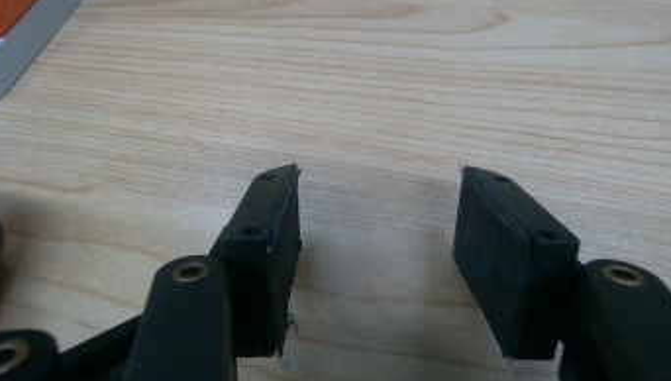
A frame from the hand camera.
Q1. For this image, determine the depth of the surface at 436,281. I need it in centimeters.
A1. 10.8 cm

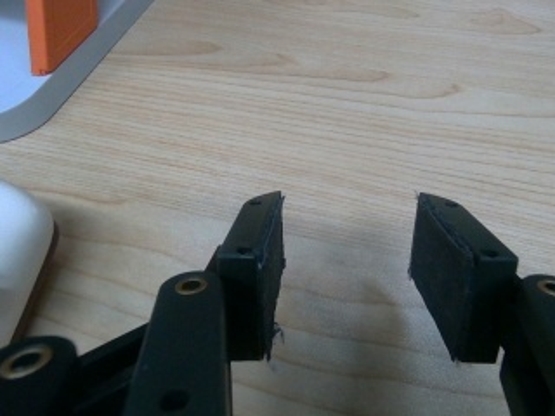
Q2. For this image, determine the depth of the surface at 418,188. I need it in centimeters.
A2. 14.0 cm

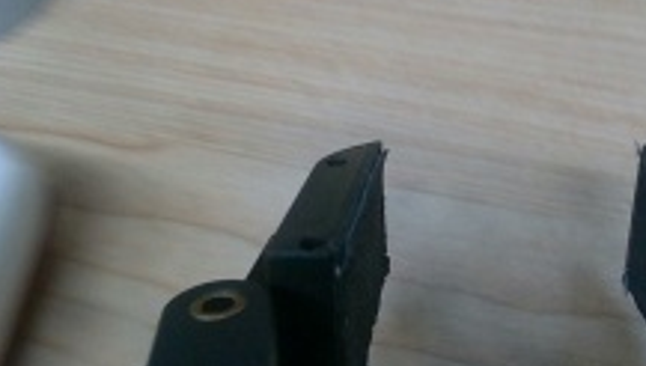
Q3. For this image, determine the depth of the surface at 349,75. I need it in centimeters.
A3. 14.6 cm

